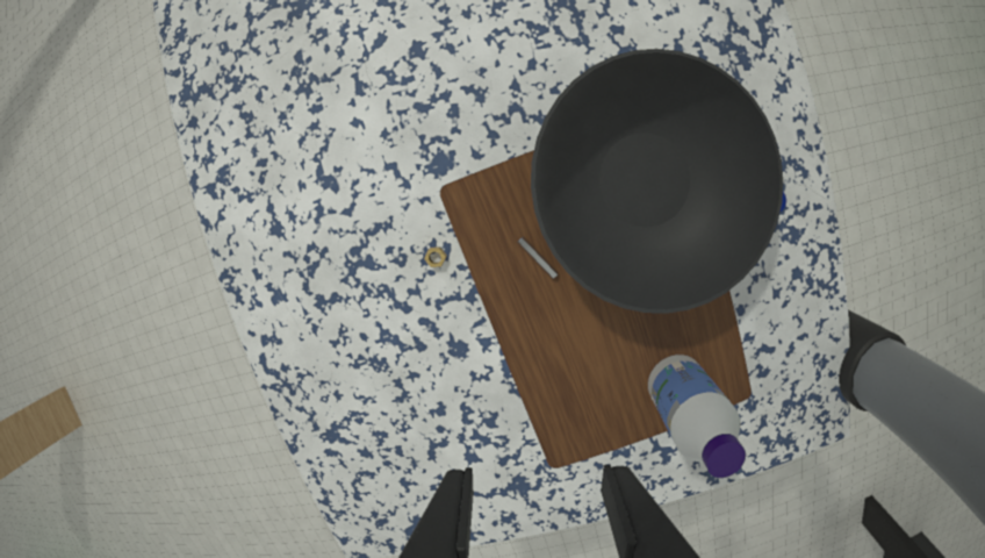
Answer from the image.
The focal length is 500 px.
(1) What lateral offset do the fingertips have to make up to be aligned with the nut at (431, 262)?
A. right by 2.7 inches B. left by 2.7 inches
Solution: B
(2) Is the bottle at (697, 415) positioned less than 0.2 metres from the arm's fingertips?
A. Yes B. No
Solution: B
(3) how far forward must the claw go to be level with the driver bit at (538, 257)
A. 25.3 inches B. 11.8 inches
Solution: B
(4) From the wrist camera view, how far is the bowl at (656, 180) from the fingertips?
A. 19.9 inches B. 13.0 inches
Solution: B
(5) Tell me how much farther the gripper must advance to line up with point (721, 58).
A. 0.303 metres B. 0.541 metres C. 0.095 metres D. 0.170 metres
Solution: A
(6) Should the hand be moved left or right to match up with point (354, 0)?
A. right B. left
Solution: B
